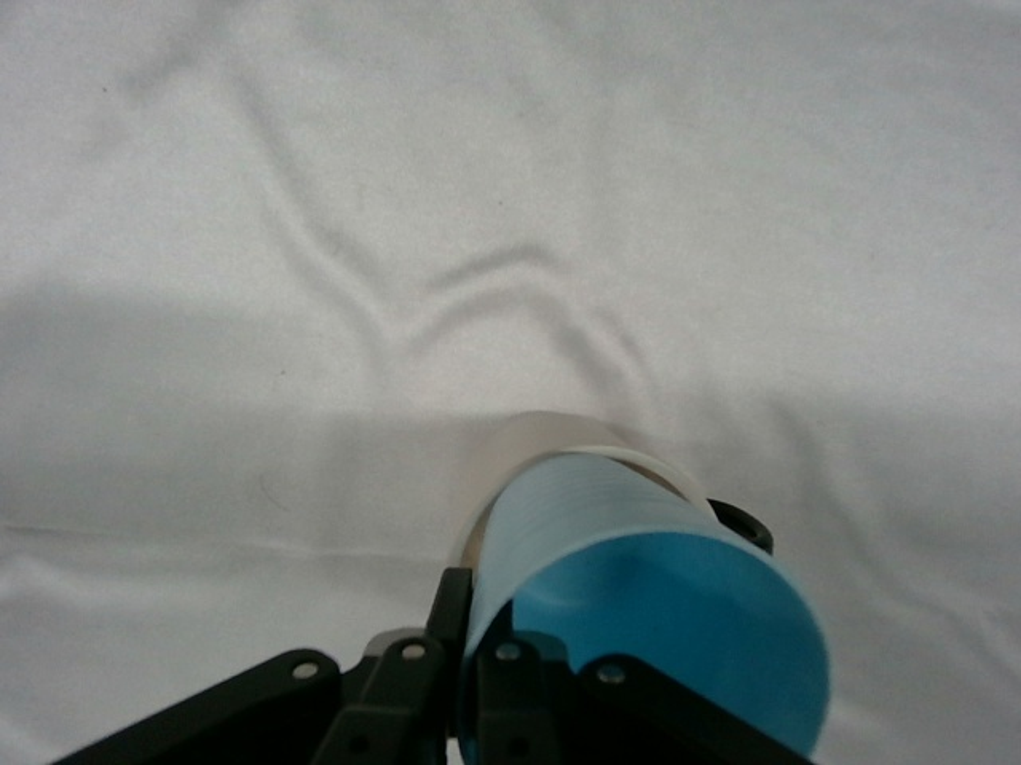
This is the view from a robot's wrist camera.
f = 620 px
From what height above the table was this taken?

The camera is at 271 mm.

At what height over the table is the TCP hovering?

I'd estimate 116 mm.

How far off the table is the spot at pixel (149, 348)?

Its height is 0 mm.

